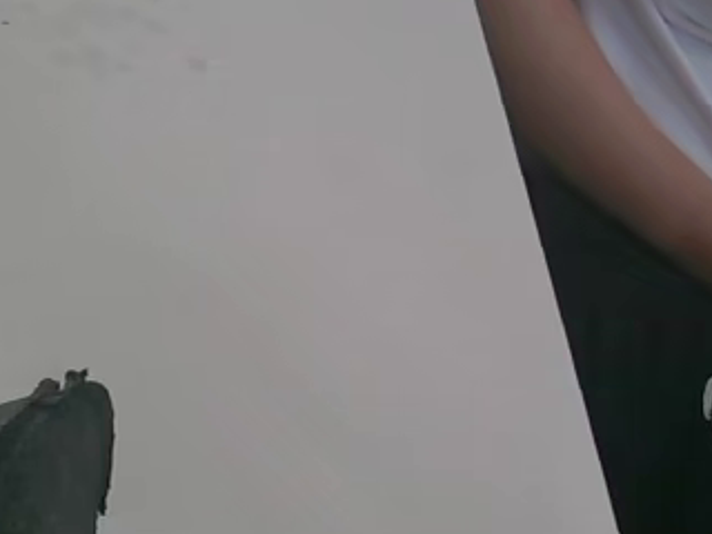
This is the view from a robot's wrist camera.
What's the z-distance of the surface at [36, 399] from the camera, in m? Approx. 0.088 meters
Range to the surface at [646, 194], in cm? Approx. 61.3 centimeters
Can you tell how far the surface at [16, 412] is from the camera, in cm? Approx. 8.1 centimeters
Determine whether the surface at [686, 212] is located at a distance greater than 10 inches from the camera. Yes
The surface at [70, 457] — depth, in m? Approx. 0.087 meters
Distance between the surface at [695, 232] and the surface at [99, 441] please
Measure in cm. Approx. 57.1 centimeters
